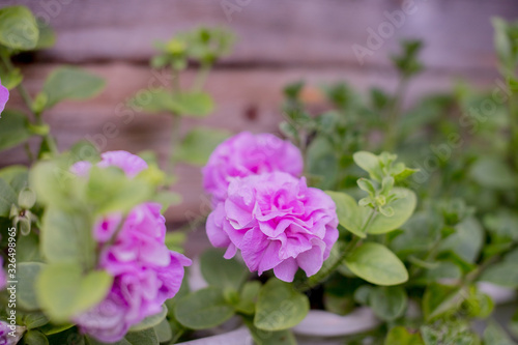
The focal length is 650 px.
The green stem seen at (x=339, y=260) — depth? [cm] -> 33.9
